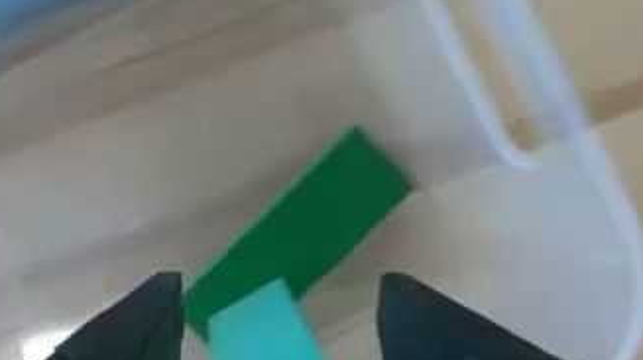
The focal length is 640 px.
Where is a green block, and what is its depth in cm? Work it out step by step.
Position in the image: (349, 191)
Edges: (264, 216), (322, 275)
Apparent size = √((322 - 264)² + (275 - 216)²) = 83 px
Actual size ≈ 2.4 cm
Distance = focal length × actual size / apparent size = 640 × 2.4 / 83 = 18.5 cm
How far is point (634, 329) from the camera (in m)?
0.200
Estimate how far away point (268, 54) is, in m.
0.201
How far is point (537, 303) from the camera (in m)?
0.201
